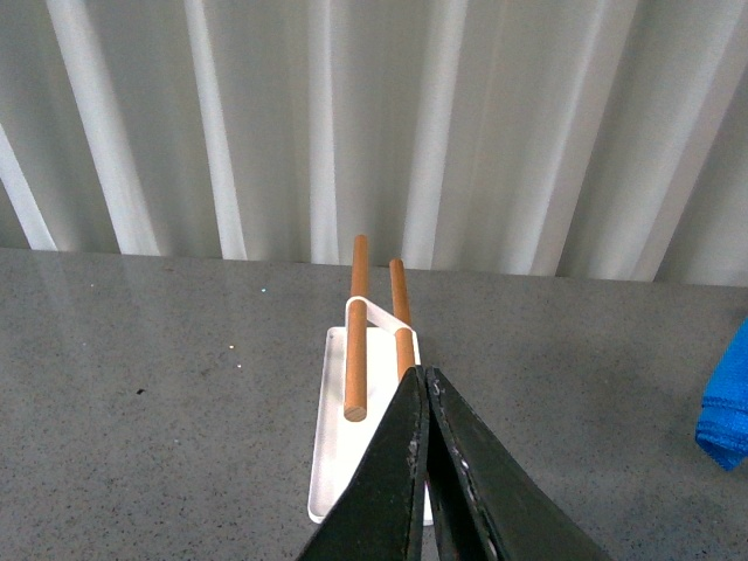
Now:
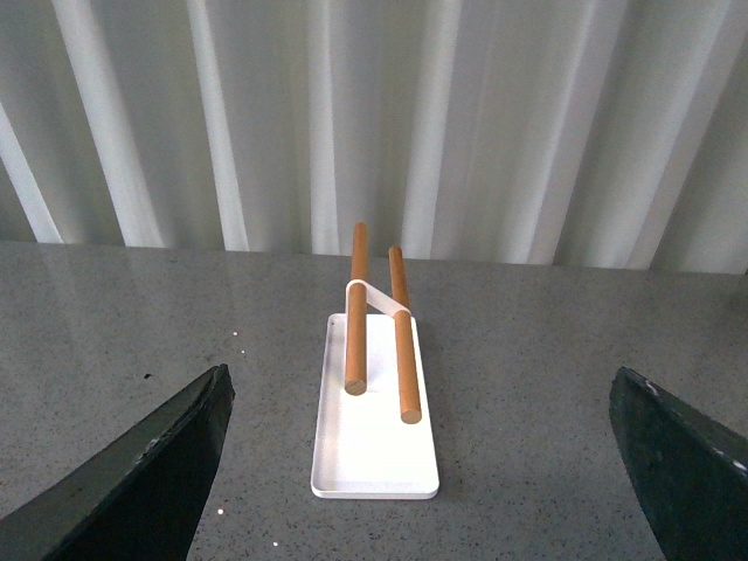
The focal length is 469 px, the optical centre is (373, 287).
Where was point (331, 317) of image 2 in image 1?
[330, 330]
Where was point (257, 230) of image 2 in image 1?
[255, 239]
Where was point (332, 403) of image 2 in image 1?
[330, 422]
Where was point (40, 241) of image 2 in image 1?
[34, 248]
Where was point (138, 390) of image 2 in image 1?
[130, 407]
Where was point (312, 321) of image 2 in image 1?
[311, 334]
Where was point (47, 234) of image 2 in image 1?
[41, 241]
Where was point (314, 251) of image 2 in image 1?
[314, 261]
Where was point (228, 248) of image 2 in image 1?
[225, 256]
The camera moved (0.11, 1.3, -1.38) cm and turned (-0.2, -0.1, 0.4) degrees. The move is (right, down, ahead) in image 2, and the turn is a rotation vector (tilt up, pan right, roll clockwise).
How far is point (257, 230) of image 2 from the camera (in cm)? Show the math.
Match in image 1: (255, 239)
Lens distortion: small
Without the rotation = (255, 239) rotated by (0.2, 0.1, -0.4) degrees = (255, 238)
Parallax in y = 238 - 230 = 8 px, too small to triangulate
Estimated depth ≈ 71.3 cm
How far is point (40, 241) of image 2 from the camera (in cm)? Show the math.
Match in image 1: (34, 248)
Lens distortion: small
Without the rotation = (34, 248) rotated by (0.2, 0.1, -0.4) degrees = (35, 249)
Parallax in y = 249 - 241 = 8 px, too small to triangulate
Estimated depth ≈ 74.0 cm
